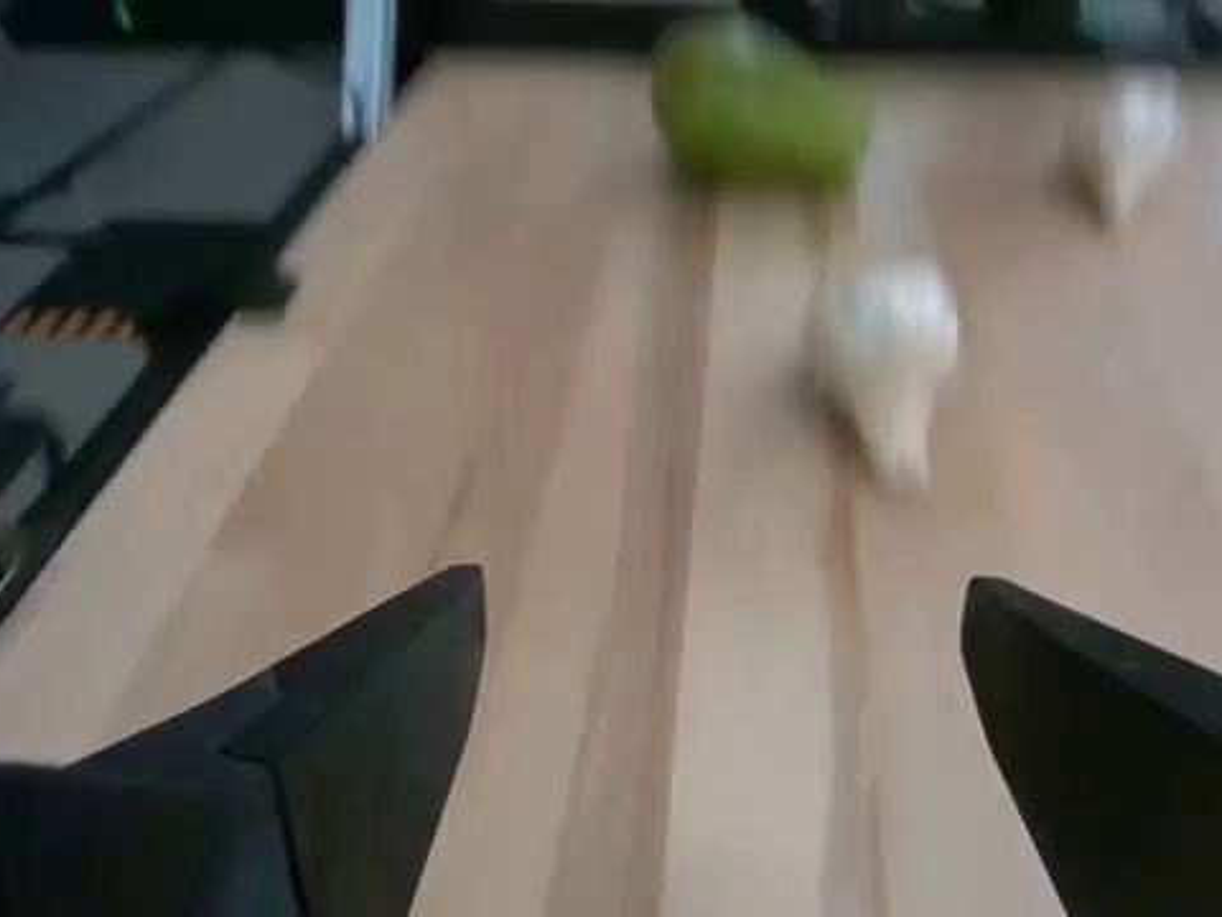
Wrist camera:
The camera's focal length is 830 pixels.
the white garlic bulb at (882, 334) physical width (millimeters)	44
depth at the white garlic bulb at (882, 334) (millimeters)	256
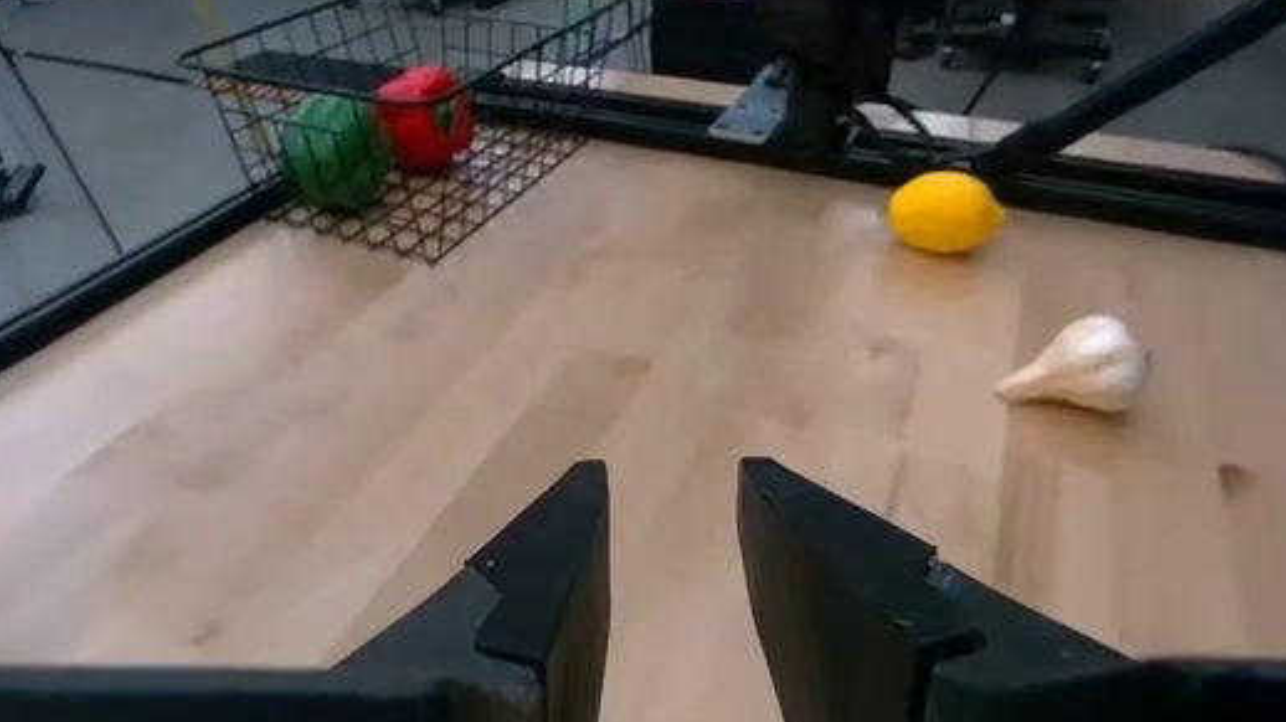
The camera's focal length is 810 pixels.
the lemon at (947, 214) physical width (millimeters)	72
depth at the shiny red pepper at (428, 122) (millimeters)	640
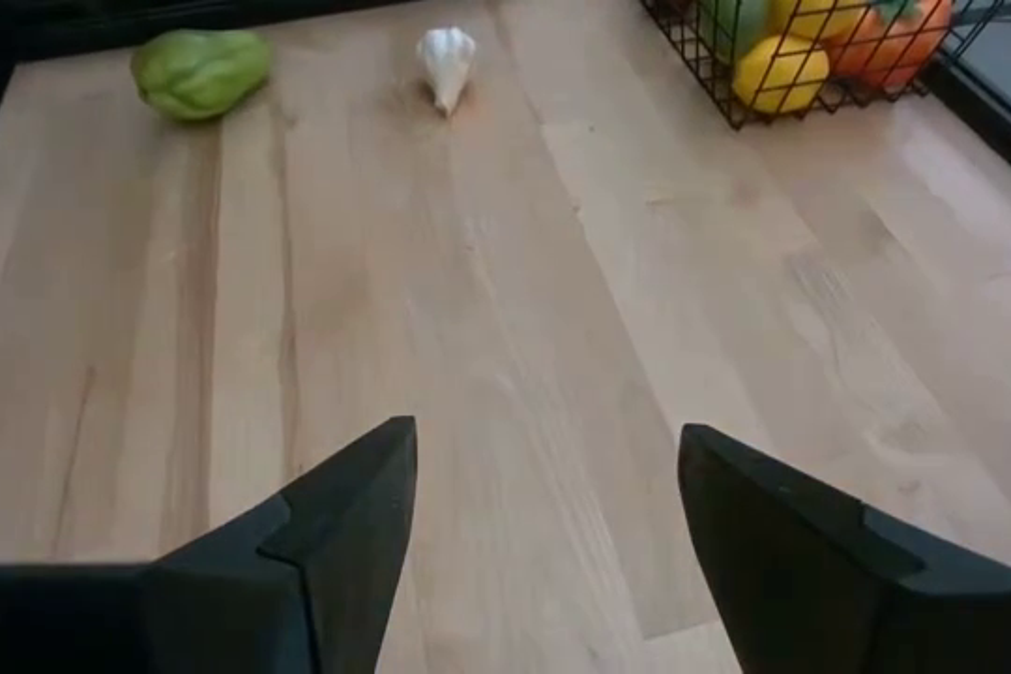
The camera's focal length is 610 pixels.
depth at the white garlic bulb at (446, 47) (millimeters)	452
